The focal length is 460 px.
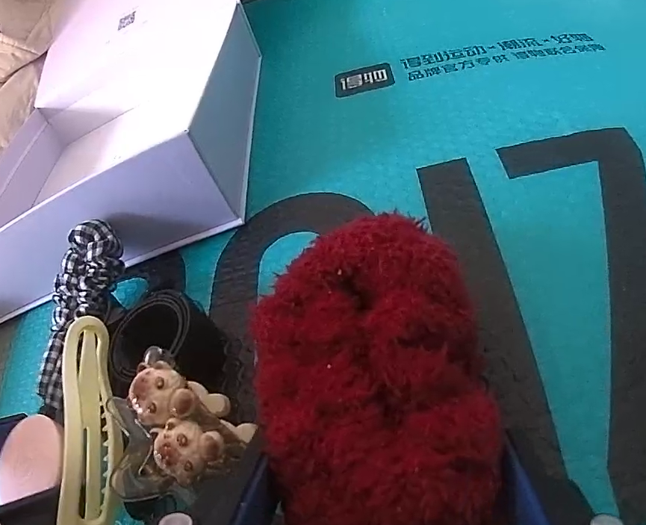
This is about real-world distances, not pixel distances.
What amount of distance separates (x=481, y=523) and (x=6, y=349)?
29.5cm

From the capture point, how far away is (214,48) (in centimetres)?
25.8

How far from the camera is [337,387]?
10.6cm

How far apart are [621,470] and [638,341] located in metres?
0.047

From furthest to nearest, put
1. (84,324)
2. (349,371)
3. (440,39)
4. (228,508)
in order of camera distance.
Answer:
(440,39) > (84,324) > (349,371) > (228,508)

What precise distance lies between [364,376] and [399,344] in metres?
0.011

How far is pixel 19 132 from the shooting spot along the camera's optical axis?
1.130 feet

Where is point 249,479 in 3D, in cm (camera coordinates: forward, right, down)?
(9.1, -1.7, 4.6)

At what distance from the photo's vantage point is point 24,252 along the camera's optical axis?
222 millimetres

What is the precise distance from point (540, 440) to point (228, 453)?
97mm

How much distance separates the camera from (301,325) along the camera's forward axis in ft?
0.398

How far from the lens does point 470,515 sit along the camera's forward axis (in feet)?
0.268

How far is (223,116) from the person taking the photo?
24.0 cm

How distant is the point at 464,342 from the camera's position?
0.108 metres

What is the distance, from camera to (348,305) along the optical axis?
0.121 meters

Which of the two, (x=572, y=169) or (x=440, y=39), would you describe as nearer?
(x=572, y=169)

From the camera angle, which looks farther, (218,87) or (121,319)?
(218,87)

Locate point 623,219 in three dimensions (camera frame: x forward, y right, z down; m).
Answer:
(0.160, 0.123, -0.021)

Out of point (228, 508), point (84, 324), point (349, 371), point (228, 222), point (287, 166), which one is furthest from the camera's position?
point (287, 166)

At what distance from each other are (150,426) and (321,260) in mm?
73

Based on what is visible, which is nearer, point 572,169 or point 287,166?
point 572,169

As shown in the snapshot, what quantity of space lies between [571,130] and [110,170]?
22.5cm

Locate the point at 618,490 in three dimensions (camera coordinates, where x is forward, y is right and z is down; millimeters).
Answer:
(103, 87, 67)
